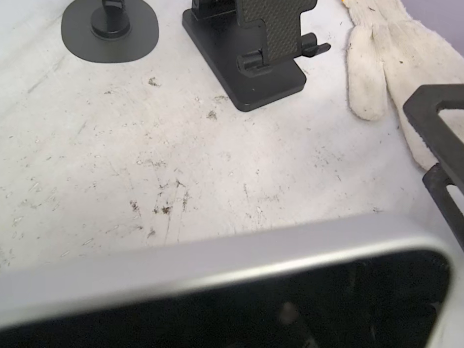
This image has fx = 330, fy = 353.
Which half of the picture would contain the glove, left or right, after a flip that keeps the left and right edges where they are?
Right.
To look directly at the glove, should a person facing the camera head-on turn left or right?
Left.
